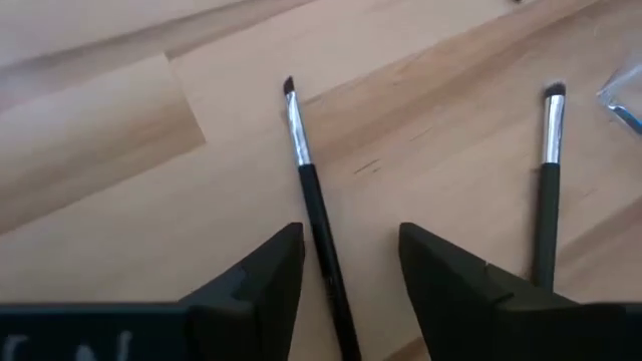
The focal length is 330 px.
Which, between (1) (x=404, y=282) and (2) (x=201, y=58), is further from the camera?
(2) (x=201, y=58)

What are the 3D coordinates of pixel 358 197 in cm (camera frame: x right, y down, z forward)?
(1.2, 0.5, 10.9)

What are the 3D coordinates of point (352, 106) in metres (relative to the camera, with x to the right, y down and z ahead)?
(0.011, -0.028, 0.119)

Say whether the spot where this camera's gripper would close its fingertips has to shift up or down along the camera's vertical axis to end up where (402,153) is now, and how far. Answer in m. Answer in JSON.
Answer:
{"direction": "up", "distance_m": 0.029}

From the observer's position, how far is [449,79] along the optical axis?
12.3cm

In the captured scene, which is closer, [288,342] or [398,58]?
[288,342]

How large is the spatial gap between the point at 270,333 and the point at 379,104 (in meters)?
0.086

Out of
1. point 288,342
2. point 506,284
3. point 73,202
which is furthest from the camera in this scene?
point 73,202

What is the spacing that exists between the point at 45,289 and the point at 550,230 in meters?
0.161

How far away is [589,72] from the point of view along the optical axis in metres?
0.126

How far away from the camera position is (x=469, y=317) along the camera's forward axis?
0.213ft

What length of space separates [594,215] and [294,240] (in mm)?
102

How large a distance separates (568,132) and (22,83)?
0.201m

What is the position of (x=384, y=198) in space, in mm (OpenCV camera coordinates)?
(21, 5, 109)

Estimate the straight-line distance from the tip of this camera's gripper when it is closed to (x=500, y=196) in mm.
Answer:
53

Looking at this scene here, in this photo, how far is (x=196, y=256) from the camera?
0.103m

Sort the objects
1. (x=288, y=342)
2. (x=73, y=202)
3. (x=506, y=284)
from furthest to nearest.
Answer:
1. (x=73, y=202)
2. (x=288, y=342)
3. (x=506, y=284)

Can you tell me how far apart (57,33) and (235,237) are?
10.8 cm

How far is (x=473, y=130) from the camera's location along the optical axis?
4.62 inches

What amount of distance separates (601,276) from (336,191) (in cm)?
9.0

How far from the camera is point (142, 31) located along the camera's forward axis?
126mm

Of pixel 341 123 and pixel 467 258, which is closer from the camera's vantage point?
pixel 467 258

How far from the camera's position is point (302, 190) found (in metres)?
0.110

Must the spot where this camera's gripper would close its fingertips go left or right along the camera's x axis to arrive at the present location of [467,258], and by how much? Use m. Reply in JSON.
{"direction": "right", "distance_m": 0.024}

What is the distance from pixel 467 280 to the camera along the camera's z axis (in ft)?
0.217

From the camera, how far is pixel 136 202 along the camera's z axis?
107mm

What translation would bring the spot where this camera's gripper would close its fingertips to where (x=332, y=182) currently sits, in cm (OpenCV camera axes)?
(-0.7, -2.0, 0.1)
